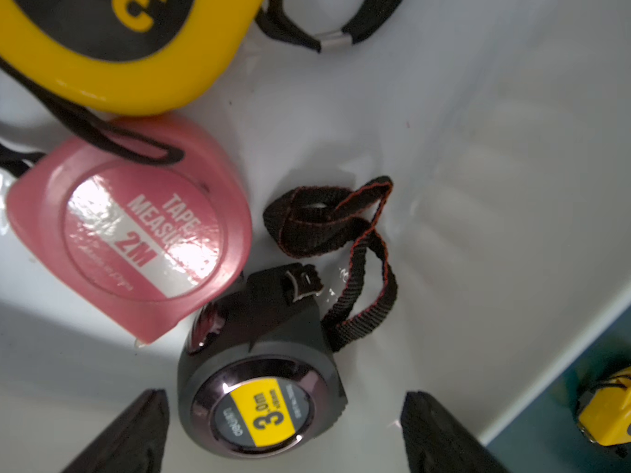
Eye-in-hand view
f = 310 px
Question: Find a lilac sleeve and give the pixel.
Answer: This image doesn't seem to have a lilac sleeve in it.

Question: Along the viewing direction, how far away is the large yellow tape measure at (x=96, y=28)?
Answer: 5.6 centimeters

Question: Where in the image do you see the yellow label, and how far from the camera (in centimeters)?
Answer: (x=260, y=388), 9.5 centimeters

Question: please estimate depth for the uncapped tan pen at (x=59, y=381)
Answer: This image doesn't seem to have an uncapped tan pen in it.

